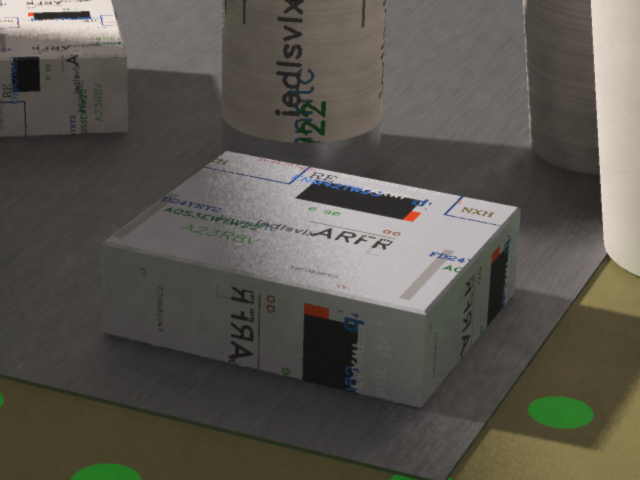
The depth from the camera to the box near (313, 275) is 19.8 inches.
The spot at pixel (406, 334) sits 19.3 inches from the camera.
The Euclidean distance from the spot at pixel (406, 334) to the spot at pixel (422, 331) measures 0.2 inches.
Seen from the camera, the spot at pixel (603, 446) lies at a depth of 19.1 inches.
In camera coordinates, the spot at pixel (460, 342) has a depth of 20.4 inches.
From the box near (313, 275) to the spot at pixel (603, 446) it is 3.4 inches.
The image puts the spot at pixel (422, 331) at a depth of 19.2 inches.
